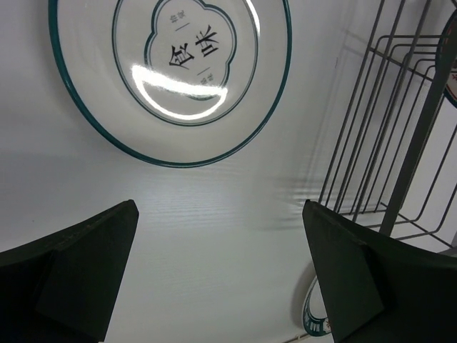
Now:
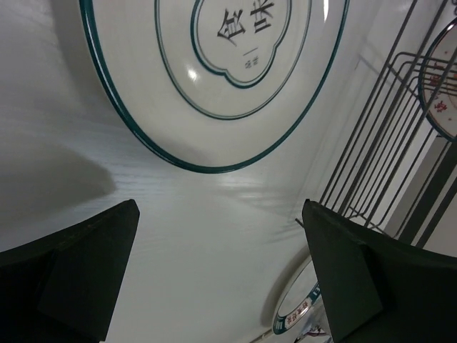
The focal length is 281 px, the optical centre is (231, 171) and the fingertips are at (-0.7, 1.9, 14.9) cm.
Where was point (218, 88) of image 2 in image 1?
[181, 103]
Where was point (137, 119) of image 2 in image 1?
[111, 132]
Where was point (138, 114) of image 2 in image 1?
[113, 128]
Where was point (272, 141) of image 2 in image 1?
[243, 137]
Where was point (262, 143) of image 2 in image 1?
[235, 140]
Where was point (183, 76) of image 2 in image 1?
[147, 98]
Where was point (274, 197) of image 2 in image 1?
[270, 186]
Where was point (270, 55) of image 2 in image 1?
[224, 70]
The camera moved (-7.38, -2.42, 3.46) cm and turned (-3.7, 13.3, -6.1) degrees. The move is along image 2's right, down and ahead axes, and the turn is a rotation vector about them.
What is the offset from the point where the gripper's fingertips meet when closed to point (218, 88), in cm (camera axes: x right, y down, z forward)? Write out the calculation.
Match in image 1: (181, 103)
Lens distortion: small
With the camera's turn undone = (181, 103) rotated by (3.7, -13.3, 6.1) degrees = (117, 69)
Disparity in x = 117 − 218 = -101 px
Pixels from centre = 117 − 231 = -114 px
Depth = (focal length × move right − pixels from centre × move ahead) ÷ disparity = (281 × (-7.38) − (-114) × 3.46) ÷ (-101) = (-2073.78 − (-394.44)) ÷ (-101) = -1679.34 ÷ (-101) = 16.6 cm
Right of the camera = (x − centre x) × depth ÷ focal length = (218 − 231) × 16.6 ÷ 281 = -0.8 cm
Down from the camera = (y − centre y) × depth ÷ focal length = (88 − 171) × 16.6 ÷ 281 = -4.9 cm
From the fingertips = (right, down, depth) − fingertips = (-0.8, -4.9, 16.6) − (-0.7, 1.9, 14.9) = (-0.1, -6.8, 1.7) cm
Between the fingers? no
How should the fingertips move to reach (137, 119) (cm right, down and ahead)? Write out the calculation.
Match in image 1: (111, 132)
Lens distortion: small
With the camera's turn undone = (111, 132) rotated by (3.7, -13.3, 6.1) degrees = (28, 88)
Disparity in x = 28 − 137 = -109 px
Pixels from centre = 28 − 231 = -203 px
Depth = (focal length × move right − pixels from centre × move ahead) ÷ disparity = (281 × (-7.38) − (-203) × 3.46) ÷ (-109) = (-2073.78 − (-702.38)) ÷ (-109) = -1371.4 ÷ (-109) = 12.6 cm
Right of the camera = (x − centre x) × depth ÷ focal length = (137 − 231) × 12.6 ÷ 281 = -4.2 cm
Down from the camera = (y − centre y) × depth ÷ focal length = (119 − 171) × 12.6 ÷ 281 = -2.3 cm
From the fingertips = (right, down, depth) − fingertips = (-4.2, -2.3, 12.6) − (-0.7, 1.9, 14.9) = (-3.5, -4.2, -2.3) cm
Between the fingers? no
